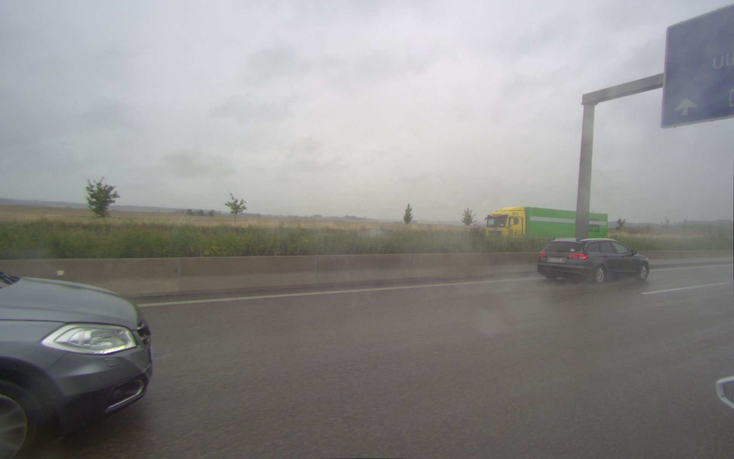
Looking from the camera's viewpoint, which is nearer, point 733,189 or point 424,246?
point 424,246

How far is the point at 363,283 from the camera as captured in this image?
11.4m

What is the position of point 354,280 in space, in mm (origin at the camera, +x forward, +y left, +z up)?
(11261, 456, -1391)

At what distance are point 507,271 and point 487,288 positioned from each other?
199 cm

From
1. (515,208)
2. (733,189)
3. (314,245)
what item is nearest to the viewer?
(314,245)

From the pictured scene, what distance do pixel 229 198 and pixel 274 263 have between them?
2644 cm

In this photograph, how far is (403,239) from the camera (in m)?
13.0

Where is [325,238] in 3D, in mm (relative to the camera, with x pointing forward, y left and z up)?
(11555, 1353, -174)

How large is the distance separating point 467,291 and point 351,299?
3.03 m

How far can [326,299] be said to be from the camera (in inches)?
304

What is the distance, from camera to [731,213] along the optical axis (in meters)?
14.4

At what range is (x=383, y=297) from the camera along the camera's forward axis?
8.39 metres

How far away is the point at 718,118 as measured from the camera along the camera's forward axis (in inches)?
568

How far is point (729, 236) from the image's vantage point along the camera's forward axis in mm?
28786

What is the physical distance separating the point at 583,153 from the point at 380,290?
49.9 ft

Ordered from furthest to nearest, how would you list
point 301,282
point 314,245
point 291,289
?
point 314,245 > point 301,282 > point 291,289

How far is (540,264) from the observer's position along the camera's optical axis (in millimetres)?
10949

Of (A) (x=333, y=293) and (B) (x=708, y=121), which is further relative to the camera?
(B) (x=708, y=121)

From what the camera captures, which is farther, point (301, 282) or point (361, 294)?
point (301, 282)

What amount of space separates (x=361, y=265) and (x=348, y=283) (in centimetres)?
75

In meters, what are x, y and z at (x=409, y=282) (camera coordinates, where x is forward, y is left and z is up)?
(10.93, -1.15, -1.39)

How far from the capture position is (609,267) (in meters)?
12.8

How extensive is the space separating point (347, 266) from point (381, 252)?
1249mm
